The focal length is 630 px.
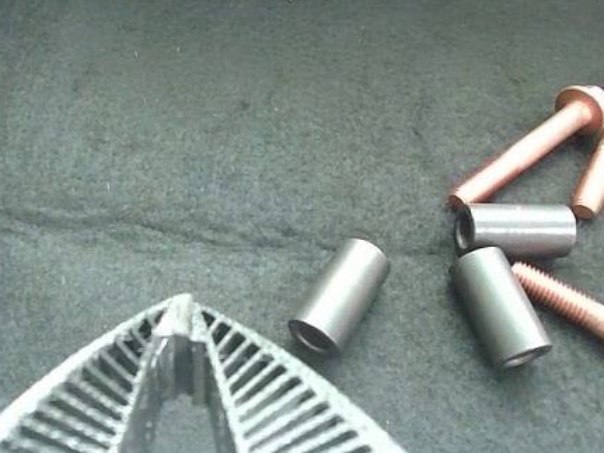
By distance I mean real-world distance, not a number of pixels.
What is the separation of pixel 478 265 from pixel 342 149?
63 millimetres

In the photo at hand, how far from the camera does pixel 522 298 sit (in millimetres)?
179

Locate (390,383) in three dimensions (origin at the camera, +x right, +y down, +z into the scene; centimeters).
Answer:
(2.4, 4.4, 17.9)

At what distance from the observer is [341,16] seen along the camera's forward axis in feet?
0.836

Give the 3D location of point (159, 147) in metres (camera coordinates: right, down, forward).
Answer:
(-0.049, -0.027, 0.215)

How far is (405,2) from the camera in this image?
262 mm

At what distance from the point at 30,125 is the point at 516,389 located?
17.7 centimetres

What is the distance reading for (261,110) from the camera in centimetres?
22.7

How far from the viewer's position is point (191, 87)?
23.0cm

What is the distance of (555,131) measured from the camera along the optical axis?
219 mm

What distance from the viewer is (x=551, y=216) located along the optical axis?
0.196m

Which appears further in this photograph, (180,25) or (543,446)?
(180,25)

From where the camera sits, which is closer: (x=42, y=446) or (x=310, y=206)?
(x=42, y=446)

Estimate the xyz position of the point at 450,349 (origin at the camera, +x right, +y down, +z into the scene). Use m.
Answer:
(0.042, 0.035, 0.185)

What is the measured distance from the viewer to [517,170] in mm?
213

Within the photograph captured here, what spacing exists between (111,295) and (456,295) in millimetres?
103

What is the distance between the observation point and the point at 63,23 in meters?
0.243

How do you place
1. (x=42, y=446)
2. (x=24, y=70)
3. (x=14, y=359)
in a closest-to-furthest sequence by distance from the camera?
(x=42, y=446), (x=14, y=359), (x=24, y=70)

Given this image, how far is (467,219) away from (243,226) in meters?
0.070

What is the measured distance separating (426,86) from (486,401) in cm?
11.6

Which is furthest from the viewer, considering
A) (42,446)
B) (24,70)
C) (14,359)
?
(24,70)

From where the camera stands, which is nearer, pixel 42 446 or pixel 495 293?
pixel 42 446

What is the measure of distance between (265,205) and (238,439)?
0.385 ft
